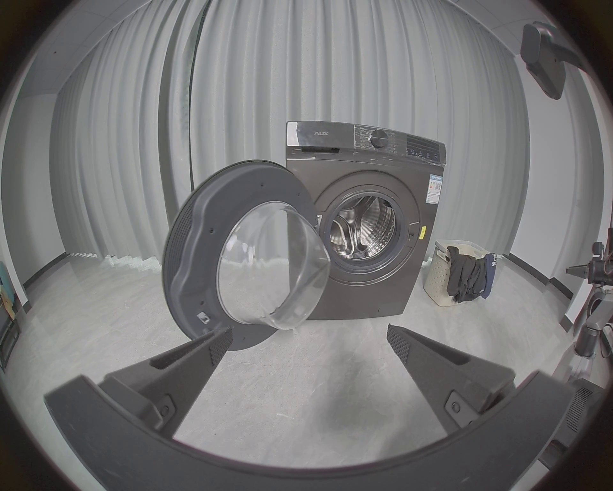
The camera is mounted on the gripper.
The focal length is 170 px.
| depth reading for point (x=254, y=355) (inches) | 23.6 |
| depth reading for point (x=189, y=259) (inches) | 8.7 |
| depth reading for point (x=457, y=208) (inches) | 43.0 |
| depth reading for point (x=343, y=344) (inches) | 25.9 |
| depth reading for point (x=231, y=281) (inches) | 10.8 |
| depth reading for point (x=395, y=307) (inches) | 29.4 |
